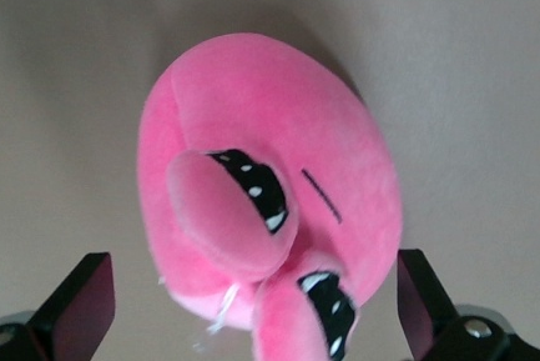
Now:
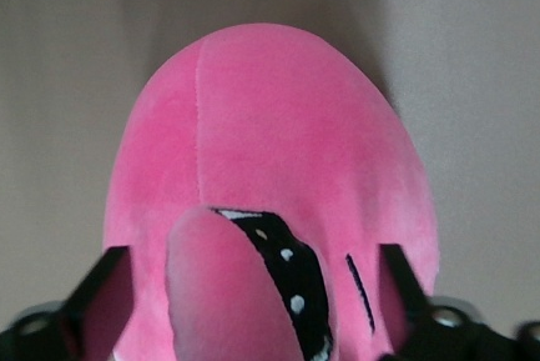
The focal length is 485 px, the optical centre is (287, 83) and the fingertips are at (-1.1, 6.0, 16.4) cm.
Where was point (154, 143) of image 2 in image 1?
[156, 134]
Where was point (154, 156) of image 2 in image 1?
[158, 143]
